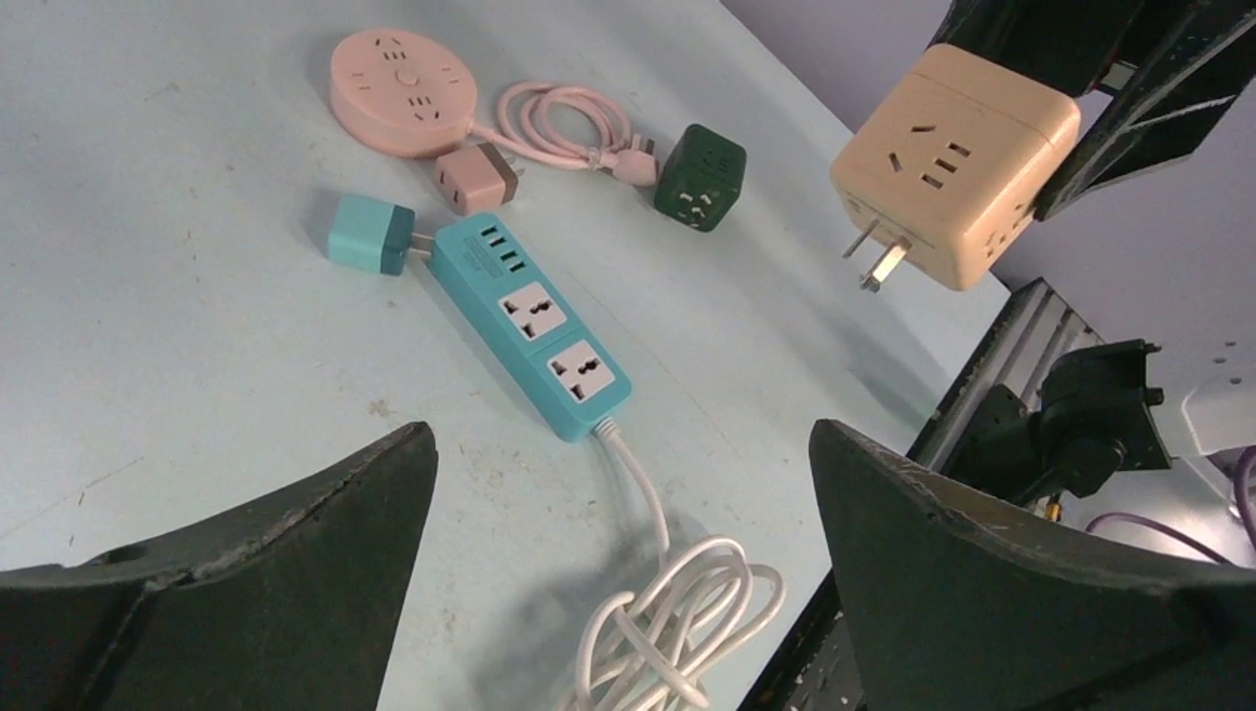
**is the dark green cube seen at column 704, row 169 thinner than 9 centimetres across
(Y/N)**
Y

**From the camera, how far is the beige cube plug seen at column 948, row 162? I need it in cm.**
20.4 centimetres

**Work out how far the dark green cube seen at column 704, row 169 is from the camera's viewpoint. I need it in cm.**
49.8 centimetres

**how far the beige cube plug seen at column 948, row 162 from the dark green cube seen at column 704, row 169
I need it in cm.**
30.9 centimetres

